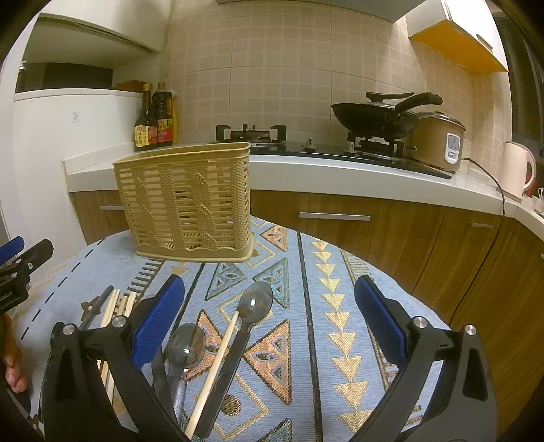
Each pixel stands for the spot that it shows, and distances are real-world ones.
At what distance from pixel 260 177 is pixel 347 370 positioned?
1.007 ft

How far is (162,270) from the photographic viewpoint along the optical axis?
25.0 cm

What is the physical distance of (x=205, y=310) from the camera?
0.650 ft

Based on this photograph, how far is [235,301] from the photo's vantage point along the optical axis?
8.34 inches

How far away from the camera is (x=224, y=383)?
0.127m

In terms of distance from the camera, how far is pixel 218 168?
216 millimetres

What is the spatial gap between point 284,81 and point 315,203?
0.692m

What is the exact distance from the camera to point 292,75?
749 mm

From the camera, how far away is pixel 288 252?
0.294 meters

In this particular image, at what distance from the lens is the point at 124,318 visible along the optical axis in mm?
62

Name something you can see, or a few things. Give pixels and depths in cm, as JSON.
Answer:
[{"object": "glossy metal spoon", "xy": [255, 302], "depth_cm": 19.8}, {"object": "woven blue patterned cloth", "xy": [306, 306], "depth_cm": 20.6}, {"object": "tan slatted basket", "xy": [185, 200], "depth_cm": 23.2}]

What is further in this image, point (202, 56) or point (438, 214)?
point (202, 56)

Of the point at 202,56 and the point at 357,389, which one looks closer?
the point at 357,389

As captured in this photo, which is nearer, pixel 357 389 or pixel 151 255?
pixel 357 389

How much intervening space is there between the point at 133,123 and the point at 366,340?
95.0cm

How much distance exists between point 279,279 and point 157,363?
0.167 metres

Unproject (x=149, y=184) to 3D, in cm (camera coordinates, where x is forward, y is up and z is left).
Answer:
(22.2, 4.5, 14.7)

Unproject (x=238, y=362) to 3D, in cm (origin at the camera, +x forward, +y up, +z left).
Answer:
(14.6, -11.9, 2.7)
